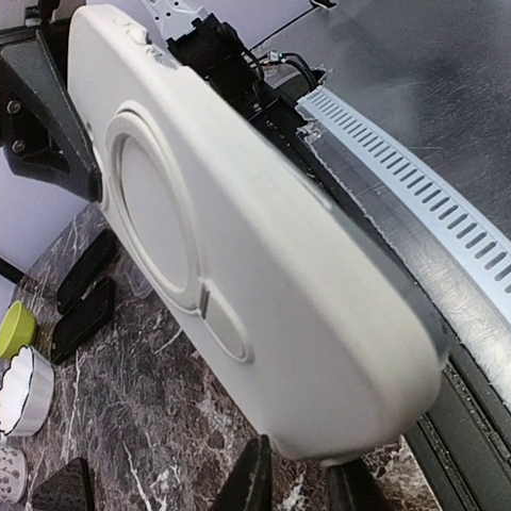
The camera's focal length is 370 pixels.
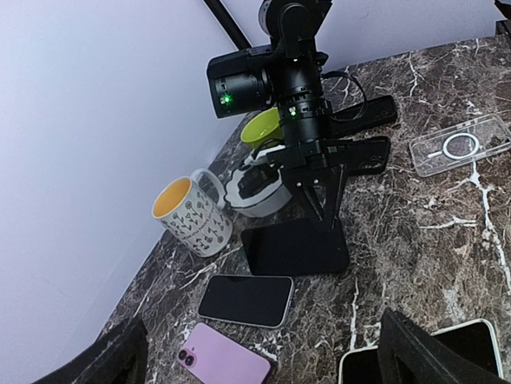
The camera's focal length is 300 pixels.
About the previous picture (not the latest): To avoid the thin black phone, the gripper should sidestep right.
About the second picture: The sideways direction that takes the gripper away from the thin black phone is left.
